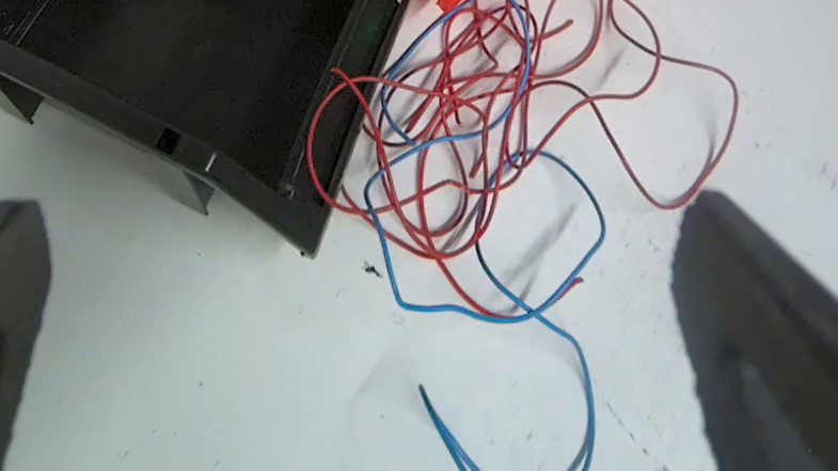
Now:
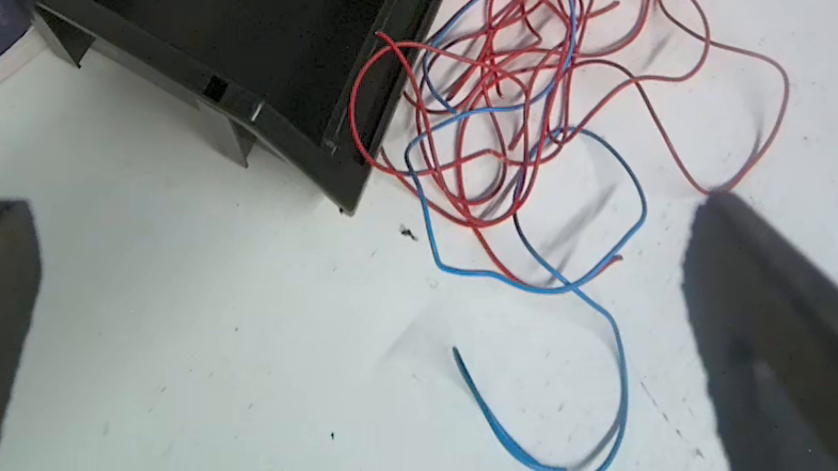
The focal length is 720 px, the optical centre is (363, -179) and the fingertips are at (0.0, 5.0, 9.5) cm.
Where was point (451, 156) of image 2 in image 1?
[412, 189]
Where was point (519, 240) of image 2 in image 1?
[481, 270]
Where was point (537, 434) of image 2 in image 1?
[506, 465]
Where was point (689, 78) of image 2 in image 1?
[642, 94]
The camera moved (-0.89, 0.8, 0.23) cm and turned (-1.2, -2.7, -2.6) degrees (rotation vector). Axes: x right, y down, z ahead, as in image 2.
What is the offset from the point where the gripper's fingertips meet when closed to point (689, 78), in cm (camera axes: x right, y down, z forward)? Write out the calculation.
Match in image 1: (642, 94)
Lens distortion: small
Corrected for the turn = (642, 94) rotated by (1.2, 2.7, 2.6) degrees = (667, 95)
Parallax in x = 667 - 689 = -22 px
Pixels from centre = 667 - 363 = 304 px
Depth = (focal length * move right - pixels from centre * move ahead) / parallax = (720 * (-0.89) - 304 * 0.23) / (-22) = (-640.8 - 69.92) / (-22) = -710.72 / (-22) = 32.3 cm
Right of the camera: about 14.7 cm
Down from the camera: about 10.8 cm
From the fingertips = (right, down, depth) - fingertips = (14.7, 10.8, 32.3) - (0.0, 5.0, 9.5) = (14.7, 5.8, 22.8) cm
Between the fingers? no
